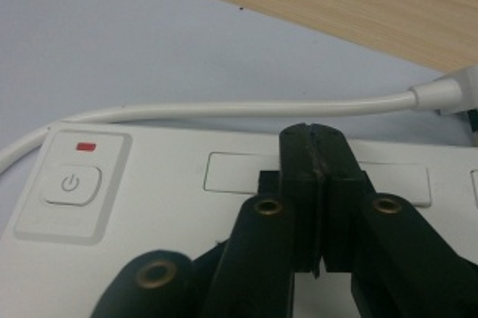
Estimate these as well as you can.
The longest visible dimension of the power button is two centimetres.
The small red light lies at roughly twelve centimetres from the camera.
